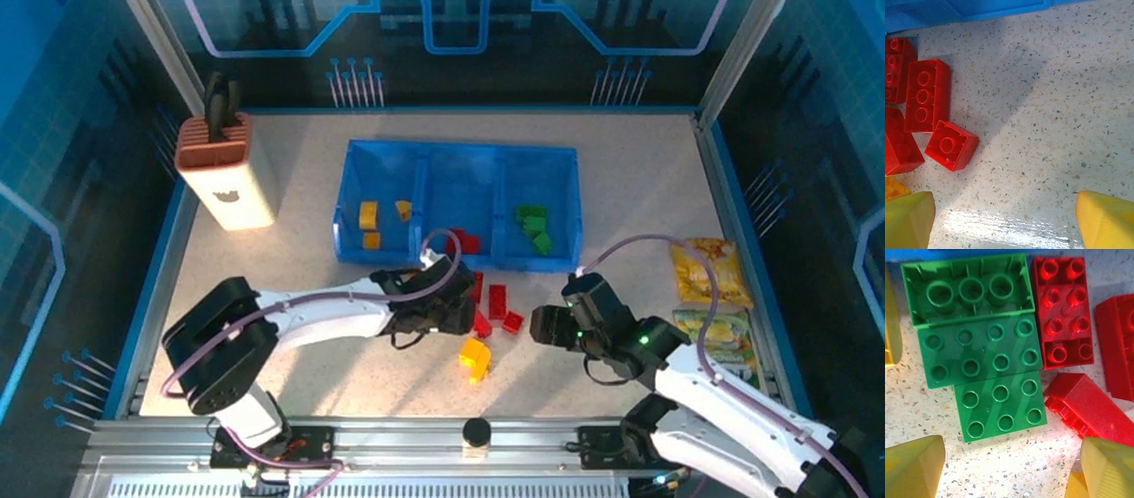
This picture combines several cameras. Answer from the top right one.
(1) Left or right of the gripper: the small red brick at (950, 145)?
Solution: left
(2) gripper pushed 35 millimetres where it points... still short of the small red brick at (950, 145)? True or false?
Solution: true
